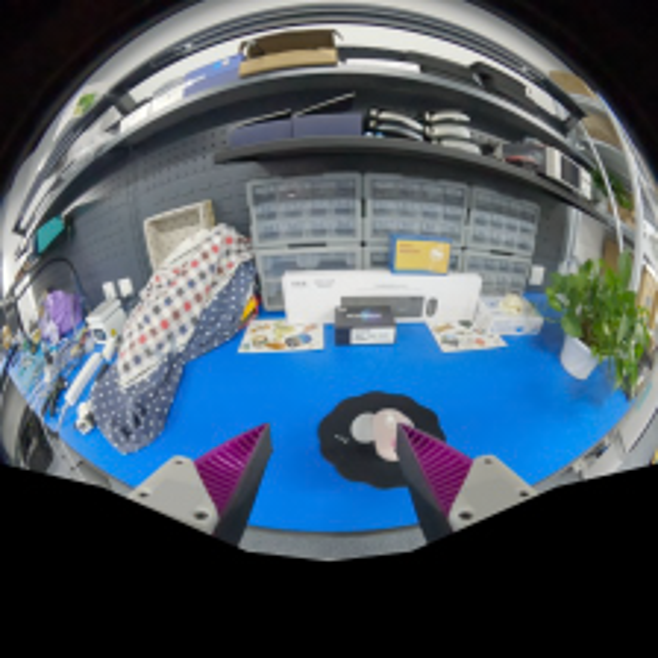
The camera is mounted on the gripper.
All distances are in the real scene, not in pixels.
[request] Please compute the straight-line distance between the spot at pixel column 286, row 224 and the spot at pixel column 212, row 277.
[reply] 23.6 cm
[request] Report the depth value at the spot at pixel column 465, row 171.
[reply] 62.7 cm
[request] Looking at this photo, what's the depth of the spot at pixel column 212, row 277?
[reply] 61.2 cm
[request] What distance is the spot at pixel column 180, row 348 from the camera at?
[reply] 54.9 cm
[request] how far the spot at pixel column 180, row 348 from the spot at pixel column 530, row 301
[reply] 122.7 cm
